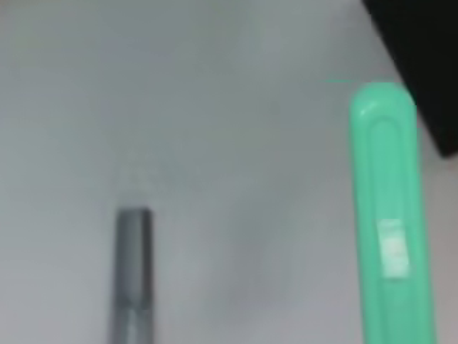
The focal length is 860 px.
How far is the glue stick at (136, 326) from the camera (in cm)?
30.7
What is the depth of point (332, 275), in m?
0.309
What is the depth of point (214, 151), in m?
0.317
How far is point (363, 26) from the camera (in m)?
0.334
